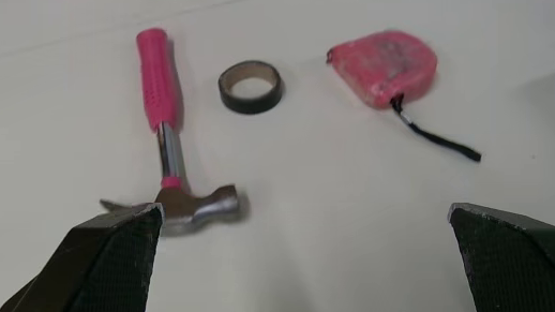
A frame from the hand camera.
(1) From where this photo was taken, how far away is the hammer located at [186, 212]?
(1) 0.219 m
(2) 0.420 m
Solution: (1) 0.219 m
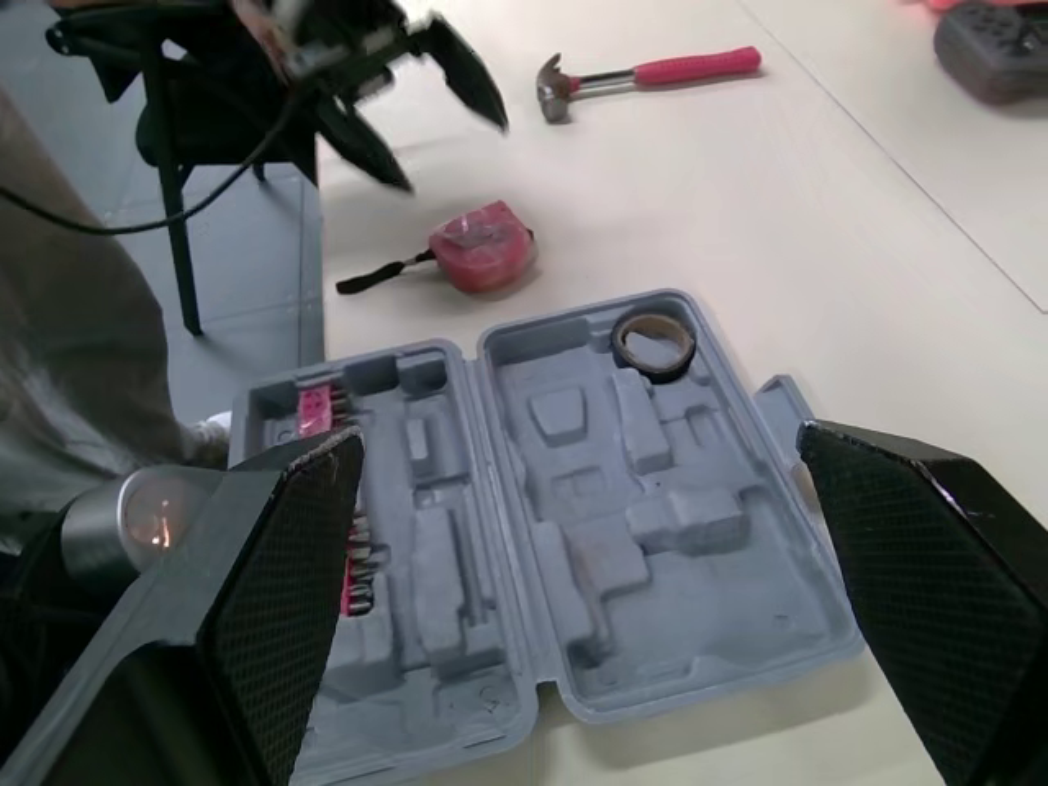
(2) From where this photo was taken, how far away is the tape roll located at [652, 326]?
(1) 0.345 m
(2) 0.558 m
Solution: (1) 0.345 m
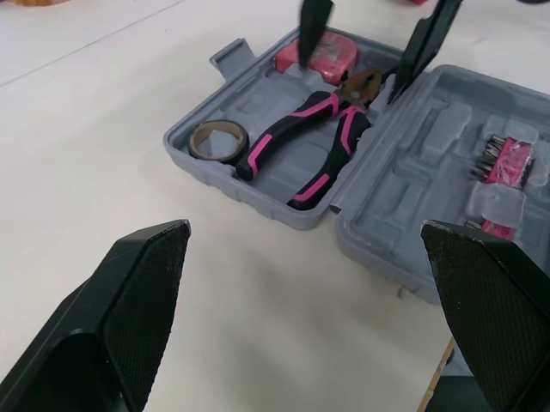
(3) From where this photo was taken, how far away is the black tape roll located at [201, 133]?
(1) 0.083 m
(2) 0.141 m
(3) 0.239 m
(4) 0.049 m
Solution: (3) 0.239 m
